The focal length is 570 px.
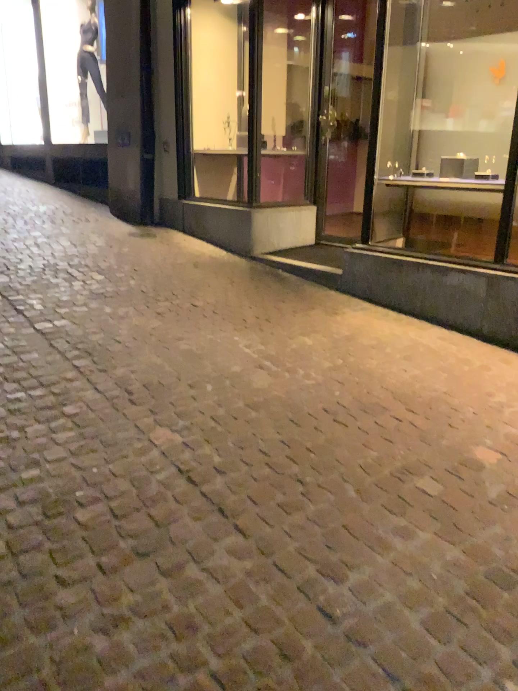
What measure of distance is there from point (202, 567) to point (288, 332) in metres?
2.11

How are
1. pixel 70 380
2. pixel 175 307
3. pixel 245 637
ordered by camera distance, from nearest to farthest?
pixel 245 637 → pixel 70 380 → pixel 175 307

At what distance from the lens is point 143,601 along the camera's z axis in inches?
63.3

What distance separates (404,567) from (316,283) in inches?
128

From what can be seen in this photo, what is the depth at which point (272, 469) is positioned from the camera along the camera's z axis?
2.26m

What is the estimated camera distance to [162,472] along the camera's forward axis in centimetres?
219

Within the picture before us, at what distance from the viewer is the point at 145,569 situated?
68.0 inches

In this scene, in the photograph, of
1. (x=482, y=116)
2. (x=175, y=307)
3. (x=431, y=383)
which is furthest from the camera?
(x=482, y=116)

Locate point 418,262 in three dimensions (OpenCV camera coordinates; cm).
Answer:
(116, -55, 414)

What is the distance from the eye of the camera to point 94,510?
195 cm

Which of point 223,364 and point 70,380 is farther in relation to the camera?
point 223,364

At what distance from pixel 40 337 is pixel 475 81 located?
12.0 feet

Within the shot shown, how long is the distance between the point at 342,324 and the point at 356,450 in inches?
63.7

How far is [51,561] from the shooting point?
1714 millimetres

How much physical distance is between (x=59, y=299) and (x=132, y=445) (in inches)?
75.6

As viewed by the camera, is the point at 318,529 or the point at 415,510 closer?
the point at 318,529

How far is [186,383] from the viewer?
2.89m

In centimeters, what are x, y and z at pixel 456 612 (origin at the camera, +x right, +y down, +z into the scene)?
(57, 80, 166)

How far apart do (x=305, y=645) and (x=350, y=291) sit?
3.36 meters

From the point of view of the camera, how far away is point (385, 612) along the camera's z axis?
1.65m

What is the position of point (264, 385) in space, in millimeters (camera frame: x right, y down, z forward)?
(33, 245, 2924)

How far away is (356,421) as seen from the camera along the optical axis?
105 inches

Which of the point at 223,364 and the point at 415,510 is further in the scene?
the point at 223,364
